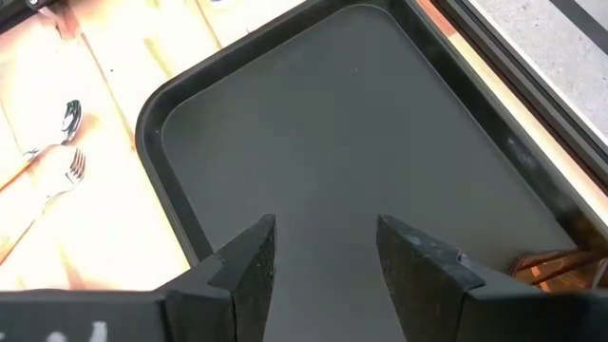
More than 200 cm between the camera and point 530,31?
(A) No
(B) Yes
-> A
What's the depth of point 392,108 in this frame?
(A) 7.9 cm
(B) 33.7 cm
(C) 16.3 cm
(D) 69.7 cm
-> B
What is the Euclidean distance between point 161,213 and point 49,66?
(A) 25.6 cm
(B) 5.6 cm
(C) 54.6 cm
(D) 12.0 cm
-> A
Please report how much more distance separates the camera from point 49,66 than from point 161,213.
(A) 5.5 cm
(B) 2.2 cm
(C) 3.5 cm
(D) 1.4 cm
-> A
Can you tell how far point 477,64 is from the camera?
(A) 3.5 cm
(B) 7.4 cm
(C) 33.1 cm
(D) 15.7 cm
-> C
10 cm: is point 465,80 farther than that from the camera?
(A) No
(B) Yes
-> B
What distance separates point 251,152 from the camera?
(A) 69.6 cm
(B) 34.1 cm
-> B
